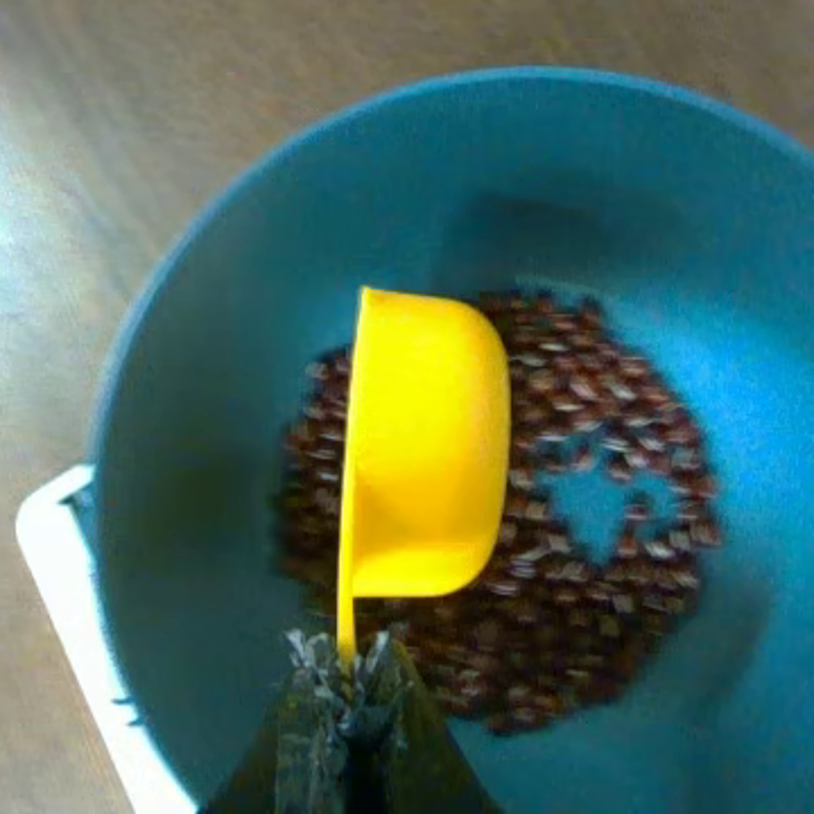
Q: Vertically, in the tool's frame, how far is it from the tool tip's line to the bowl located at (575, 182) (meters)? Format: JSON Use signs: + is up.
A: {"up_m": 0.048}
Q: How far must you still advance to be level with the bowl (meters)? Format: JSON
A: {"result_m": 0.103}
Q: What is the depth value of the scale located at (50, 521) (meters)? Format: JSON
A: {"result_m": 0.242}
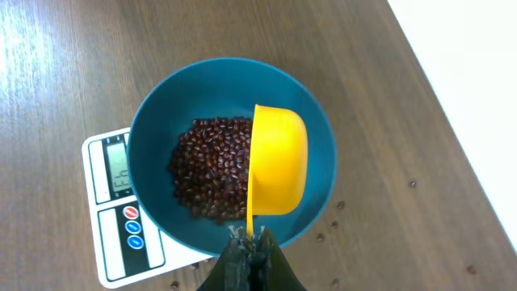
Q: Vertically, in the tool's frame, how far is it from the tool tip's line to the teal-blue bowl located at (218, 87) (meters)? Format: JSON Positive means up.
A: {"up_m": 0.015}
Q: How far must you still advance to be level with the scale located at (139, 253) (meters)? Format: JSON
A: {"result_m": 0.111}
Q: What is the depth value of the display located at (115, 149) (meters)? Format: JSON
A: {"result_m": 0.276}
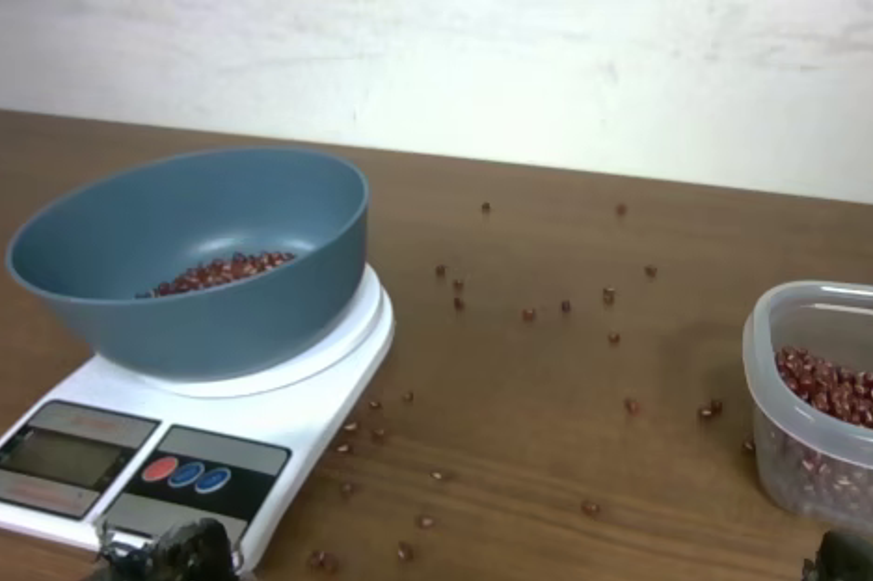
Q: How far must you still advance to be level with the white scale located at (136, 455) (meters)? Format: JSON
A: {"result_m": 0.164}
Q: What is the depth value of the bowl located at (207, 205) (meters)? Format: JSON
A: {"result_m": 0.378}
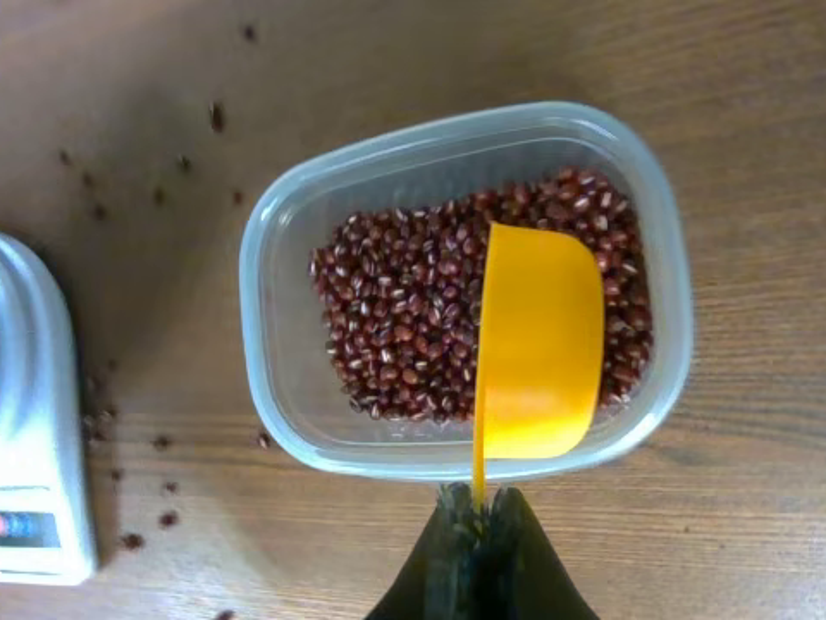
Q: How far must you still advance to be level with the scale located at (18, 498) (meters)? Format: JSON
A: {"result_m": 0.186}
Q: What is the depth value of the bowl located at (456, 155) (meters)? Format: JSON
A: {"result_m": 0.198}
